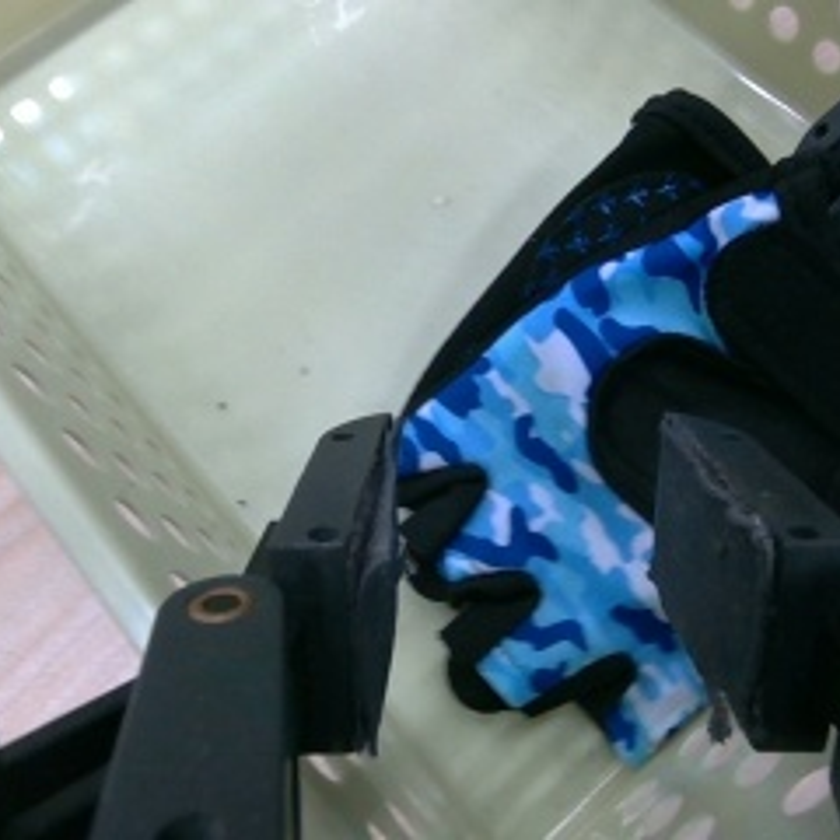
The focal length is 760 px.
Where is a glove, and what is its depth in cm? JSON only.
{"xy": [677, 302], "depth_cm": 14.5}
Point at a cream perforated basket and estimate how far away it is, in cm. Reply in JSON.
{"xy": [183, 204], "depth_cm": 21.1}
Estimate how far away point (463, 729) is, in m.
0.170
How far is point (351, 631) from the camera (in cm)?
7.3
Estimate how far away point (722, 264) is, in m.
0.138
